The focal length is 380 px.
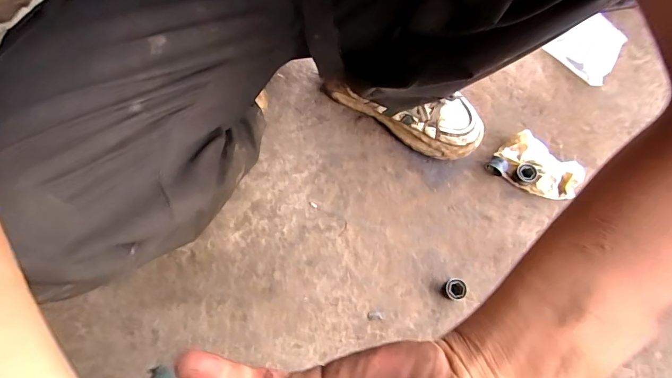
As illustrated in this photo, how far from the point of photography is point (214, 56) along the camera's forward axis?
0.33 meters

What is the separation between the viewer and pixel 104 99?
256 millimetres

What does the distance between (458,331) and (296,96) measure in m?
0.54

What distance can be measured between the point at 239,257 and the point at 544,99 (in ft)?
1.92

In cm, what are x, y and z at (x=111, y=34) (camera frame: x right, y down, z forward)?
(-16.4, -11.3, 28.0)

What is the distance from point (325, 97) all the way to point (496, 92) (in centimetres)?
29.7

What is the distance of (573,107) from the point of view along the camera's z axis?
65.9cm

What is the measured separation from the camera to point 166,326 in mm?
546

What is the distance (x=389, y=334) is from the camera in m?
0.53

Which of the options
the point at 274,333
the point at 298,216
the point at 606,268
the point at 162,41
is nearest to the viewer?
the point at 606,268

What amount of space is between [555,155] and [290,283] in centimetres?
46.2

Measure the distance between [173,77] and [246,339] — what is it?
1.233ft

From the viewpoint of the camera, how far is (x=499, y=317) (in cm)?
18.5

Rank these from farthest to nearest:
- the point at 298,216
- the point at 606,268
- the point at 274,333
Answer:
the point at 298,216
the point at 274,333
the point at 606,268

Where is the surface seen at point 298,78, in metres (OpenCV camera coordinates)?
(-0.067, -0.197, 0.682)

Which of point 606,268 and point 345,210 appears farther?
point 345,210

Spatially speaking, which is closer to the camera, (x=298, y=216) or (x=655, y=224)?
(x=655, y=224)

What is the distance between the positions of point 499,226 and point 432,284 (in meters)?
0.13

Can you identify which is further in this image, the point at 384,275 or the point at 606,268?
the point at 384,275

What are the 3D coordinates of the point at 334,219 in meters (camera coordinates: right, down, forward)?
(-0.002, 0.047, 0.587)

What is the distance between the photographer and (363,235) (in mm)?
582

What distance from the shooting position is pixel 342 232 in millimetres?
583

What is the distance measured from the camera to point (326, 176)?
614 mm
